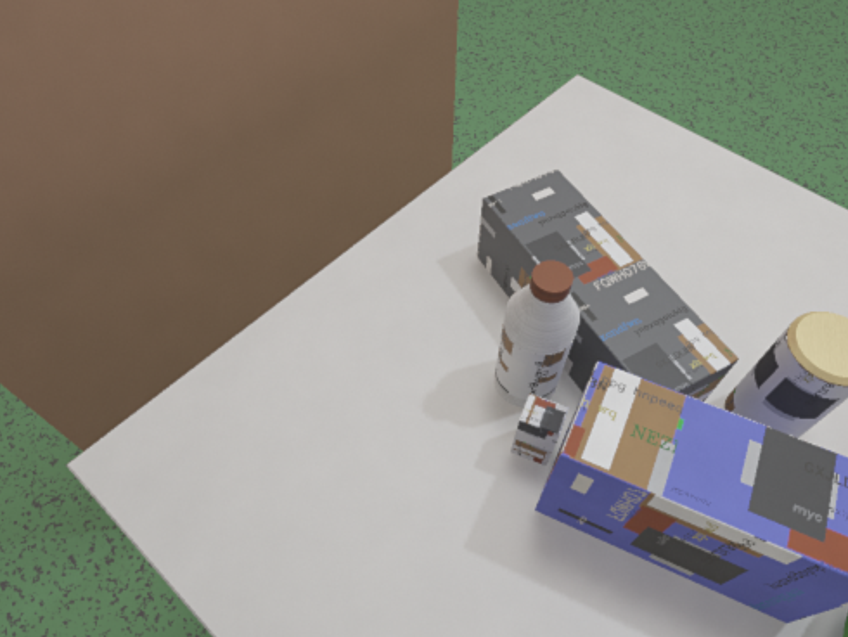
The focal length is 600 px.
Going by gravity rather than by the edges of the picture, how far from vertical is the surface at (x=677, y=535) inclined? 0°.
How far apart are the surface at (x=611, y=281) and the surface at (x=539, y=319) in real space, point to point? 11 centimetres.
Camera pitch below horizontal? 54°.
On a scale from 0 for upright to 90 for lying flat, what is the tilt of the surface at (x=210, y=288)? 0°.
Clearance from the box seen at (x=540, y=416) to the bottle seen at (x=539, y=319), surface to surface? 2 centimetres.
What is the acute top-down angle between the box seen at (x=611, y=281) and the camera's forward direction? 28°.
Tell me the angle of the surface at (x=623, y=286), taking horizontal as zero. 0°.
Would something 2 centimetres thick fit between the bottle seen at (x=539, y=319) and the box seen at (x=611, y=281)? No.
